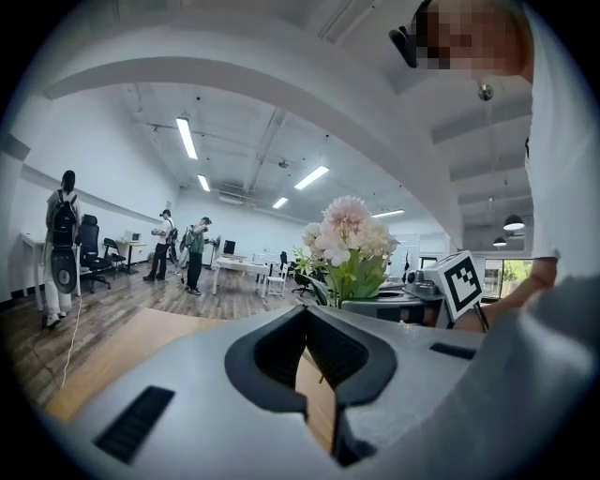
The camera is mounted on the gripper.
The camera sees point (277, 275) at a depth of 521.5 centimeters.
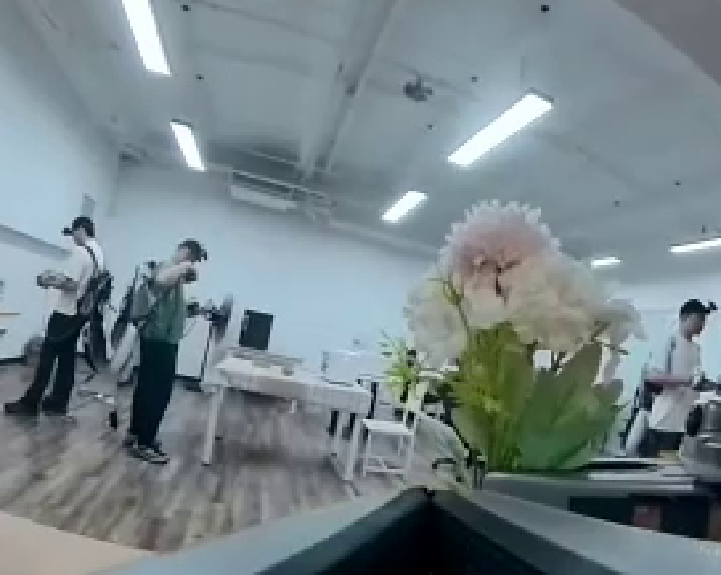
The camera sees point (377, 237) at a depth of 563.0 centimeters.
